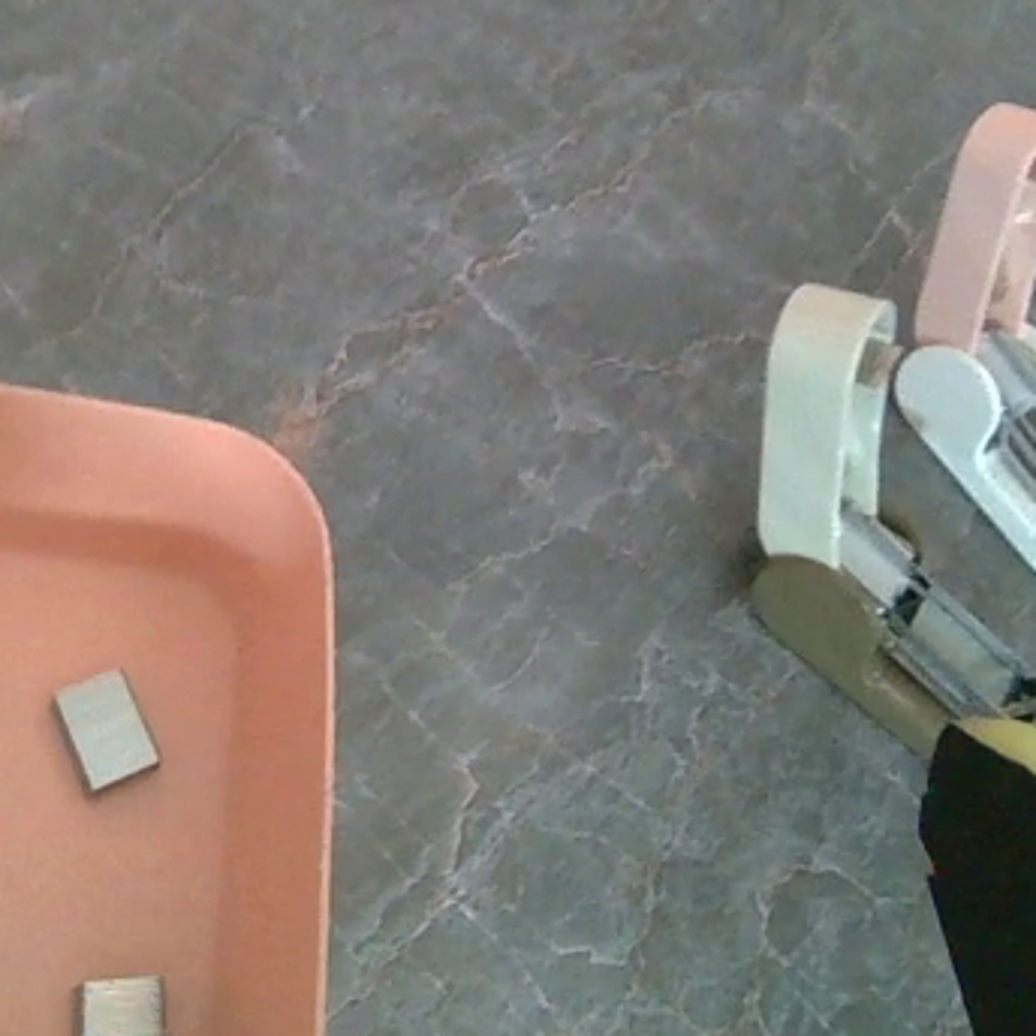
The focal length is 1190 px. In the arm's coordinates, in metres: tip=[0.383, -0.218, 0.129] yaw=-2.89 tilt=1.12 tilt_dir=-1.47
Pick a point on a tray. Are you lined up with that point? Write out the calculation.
Tray: pixel (269, 528)
Where the gripper would land if lowered vertically: (174, 1000)
Error right in the picture ≈ 0.006 m
Error up in the picture ≈ 0.068 m
Picture right, in the arm's axes = (cos(yaw), sin(yaw)) = (cos(-2.89), sin(-2.89)) = (-0.969, -0.249)
Picture up, in the arm's axes = (-sin(yaw), cos(yaw)) = (0.249, -0.969)
Move = error right × picture right + error up × picture up = 0.006 × (-0.969, -0.249) + 0.068 × (0.249, -0.969) = (0.011, -0.067) m
Goal = tip + move = (0.383, -0.218) + (0.011, -0.067) = (0.394, -0.285) m
Distance to move = √(0.011² + (-0.067)²) = 0.068 m
Lined up (within 0.02 m)? 0.068 ≥ 0.02, so no
